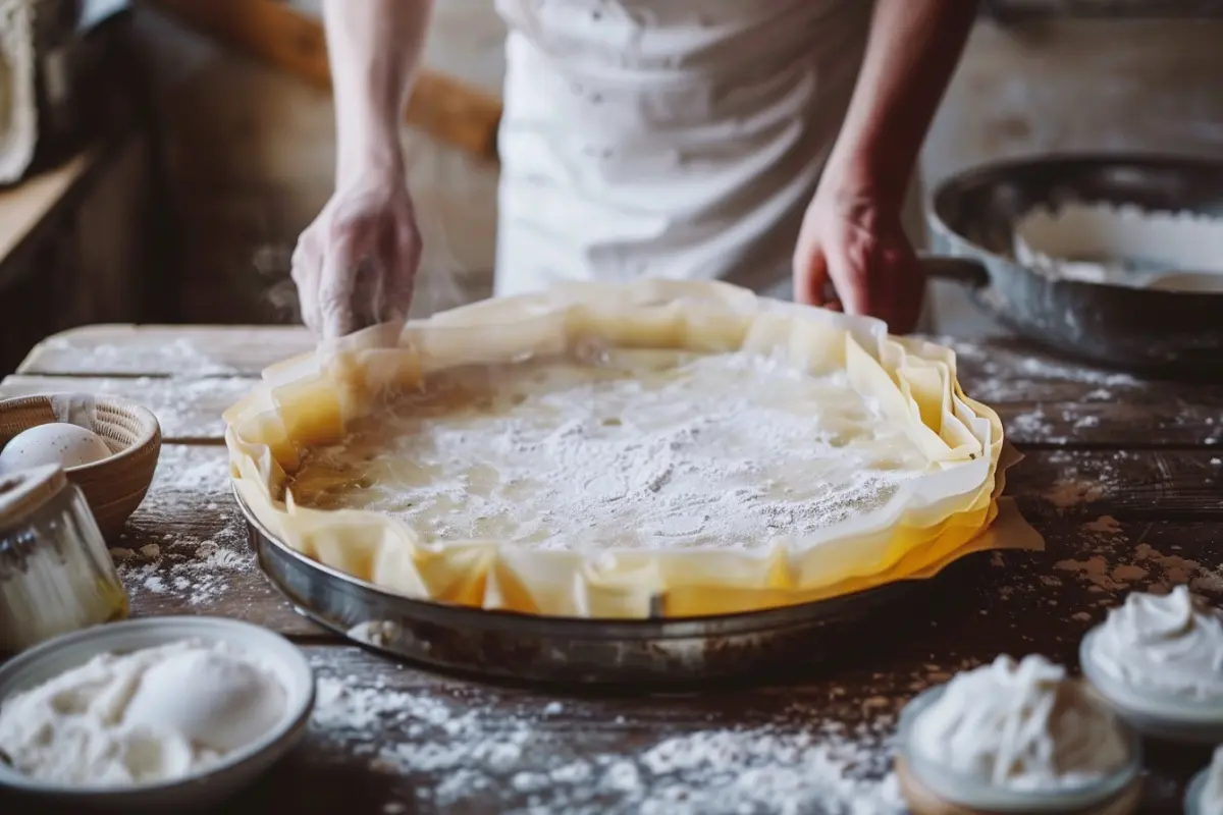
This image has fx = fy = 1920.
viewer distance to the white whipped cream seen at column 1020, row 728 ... 69cm
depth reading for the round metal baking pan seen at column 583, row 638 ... 77cm
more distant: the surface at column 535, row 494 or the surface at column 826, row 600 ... the surface at column 535, row 494
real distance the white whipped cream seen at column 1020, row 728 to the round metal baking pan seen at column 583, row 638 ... 18cm
